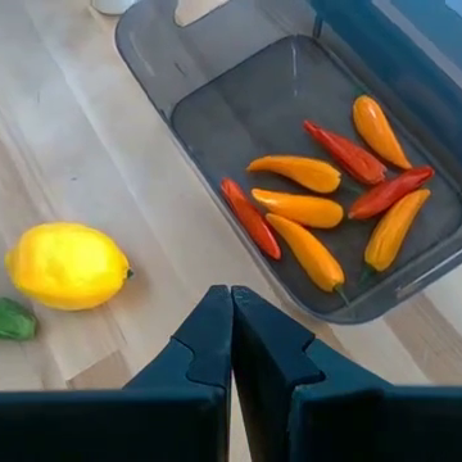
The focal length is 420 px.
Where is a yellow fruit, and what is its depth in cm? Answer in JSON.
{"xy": [67, 263], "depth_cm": 21.9}
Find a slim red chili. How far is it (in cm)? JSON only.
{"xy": [389, 191], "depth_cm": 23.7}
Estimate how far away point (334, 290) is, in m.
0.235
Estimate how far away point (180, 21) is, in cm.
31.5
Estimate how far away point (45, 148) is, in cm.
29.8
